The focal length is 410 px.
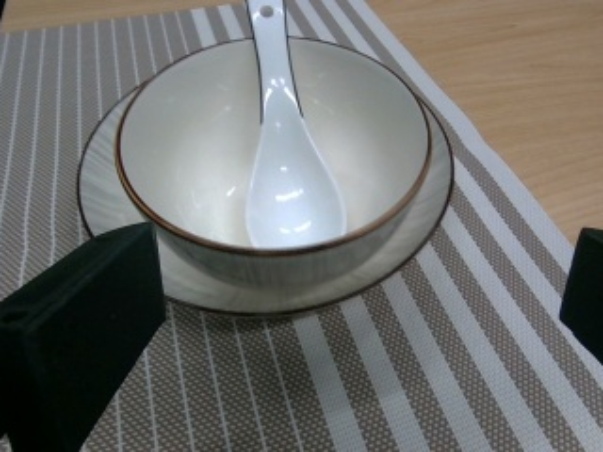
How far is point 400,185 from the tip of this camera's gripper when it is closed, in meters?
0.062

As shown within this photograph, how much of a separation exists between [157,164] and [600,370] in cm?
20.7

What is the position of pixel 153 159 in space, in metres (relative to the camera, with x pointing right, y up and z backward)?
(-0.059, 0.027, -0.169)

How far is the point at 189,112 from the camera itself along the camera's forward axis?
0.596ft

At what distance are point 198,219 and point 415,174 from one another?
0.318 ft

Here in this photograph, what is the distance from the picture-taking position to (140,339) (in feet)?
0.266

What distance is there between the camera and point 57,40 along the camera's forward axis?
0.329 m

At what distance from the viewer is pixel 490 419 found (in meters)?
0.158

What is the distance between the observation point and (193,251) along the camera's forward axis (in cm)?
13.3

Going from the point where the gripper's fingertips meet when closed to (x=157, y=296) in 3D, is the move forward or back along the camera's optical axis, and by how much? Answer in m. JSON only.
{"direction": "back", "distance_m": 0.026}

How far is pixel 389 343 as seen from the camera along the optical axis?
178 millimetres

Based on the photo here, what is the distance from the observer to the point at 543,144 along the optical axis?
25.3 cm

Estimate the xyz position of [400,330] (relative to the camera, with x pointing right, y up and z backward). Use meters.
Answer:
(0.045, -0.047, -0.181)

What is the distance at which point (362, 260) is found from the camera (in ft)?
0.497

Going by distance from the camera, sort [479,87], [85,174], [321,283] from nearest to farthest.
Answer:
1. [321,283]
2. [85,174]
3. [479,87]

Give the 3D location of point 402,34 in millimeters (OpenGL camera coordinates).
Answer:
(83, 158, -332)

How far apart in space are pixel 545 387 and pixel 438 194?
0.094 metres

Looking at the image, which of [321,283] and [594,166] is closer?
[321,283]

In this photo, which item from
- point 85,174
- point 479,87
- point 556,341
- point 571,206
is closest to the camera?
point 556,341

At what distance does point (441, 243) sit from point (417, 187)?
0.085 m

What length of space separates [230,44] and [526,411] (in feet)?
0.655

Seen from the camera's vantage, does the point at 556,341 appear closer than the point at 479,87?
Yes

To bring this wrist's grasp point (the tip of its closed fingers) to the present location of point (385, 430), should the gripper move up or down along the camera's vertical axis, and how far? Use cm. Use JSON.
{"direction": "down", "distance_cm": 7.2}

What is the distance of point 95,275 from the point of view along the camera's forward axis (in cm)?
6.9

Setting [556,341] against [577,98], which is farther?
[577,98]

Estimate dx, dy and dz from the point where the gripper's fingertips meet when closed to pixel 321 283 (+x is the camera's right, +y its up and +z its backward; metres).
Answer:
(-0.008, -0.014, -0.039)
